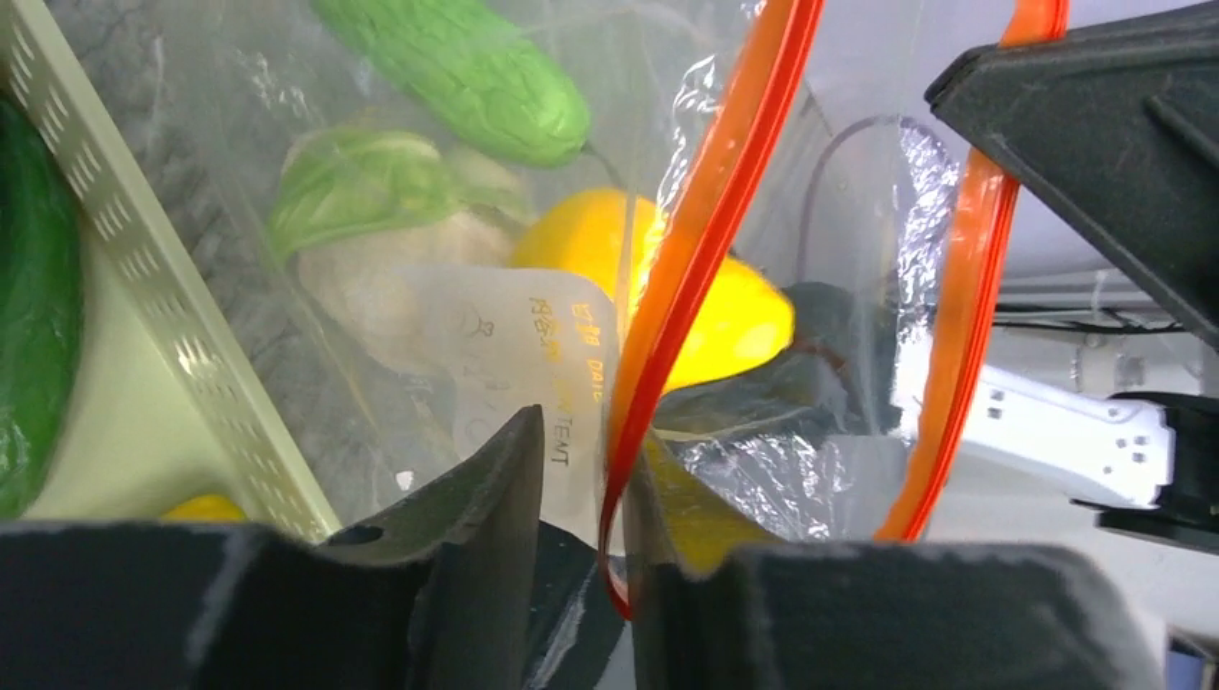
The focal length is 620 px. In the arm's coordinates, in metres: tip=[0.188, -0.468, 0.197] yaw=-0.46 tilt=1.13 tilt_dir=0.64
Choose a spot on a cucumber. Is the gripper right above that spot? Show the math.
Cucumber: pixel (39, 230)
Spot straight below the gripper: (322, 399)
Gap right in the image: about -0.097 m
Gap up in the image: about 0.054 m
Image right, in the arm's axes = (cos(yaw), sin(yaw)) = (cos(-0.46), sin(-0.46)) = (0.896, -0.444)
Image up, in the arm's axes = (-sin(yaw), cos(yaw)) = (0.444, 0.896)
Move = gap right * image right + gap up * image up = -0.097 * (0.896, -0.444) + 0.054 * (0.444, 0.896) = (-0.063, 0.091) m
Target = tip + move = (0.188, -0.468) + (-0.063, 0.091) = (0.125, -0.377) m
Distance to move = sqrt((-0.063)^2 + 0.091^2) = 0.111 m
Lined up (within 0.02 m)? 0.111 >= 0.02, so no
